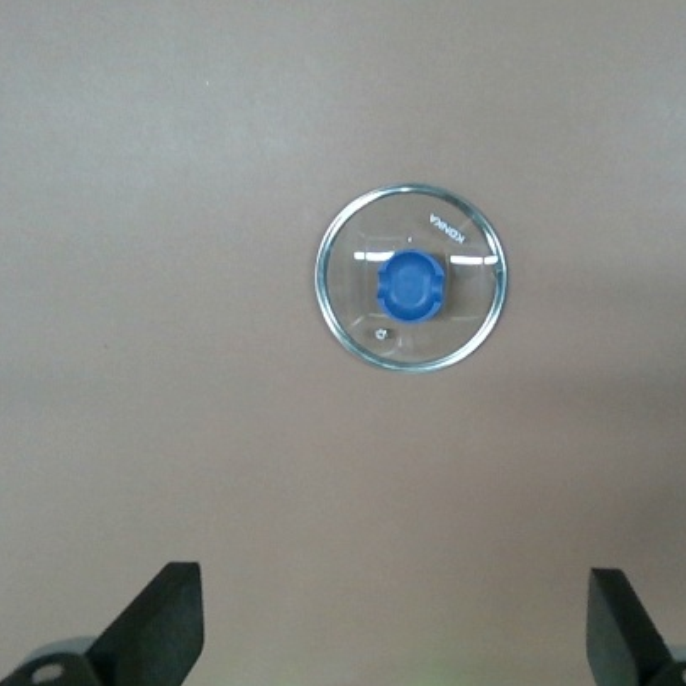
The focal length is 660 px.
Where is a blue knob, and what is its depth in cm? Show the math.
Pixel: (410, 278)
Edges: (411, 249), (411, 322)
Apparent size = 322 - 249 = 73 px
Actual size ≈ 6.0 cm
Depth = focal length · actual size / apparent size = 660 · 6.0 / 73 = 54.2 cm
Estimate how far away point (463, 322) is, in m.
0.61
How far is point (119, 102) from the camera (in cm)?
56.3
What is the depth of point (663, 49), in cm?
56.2
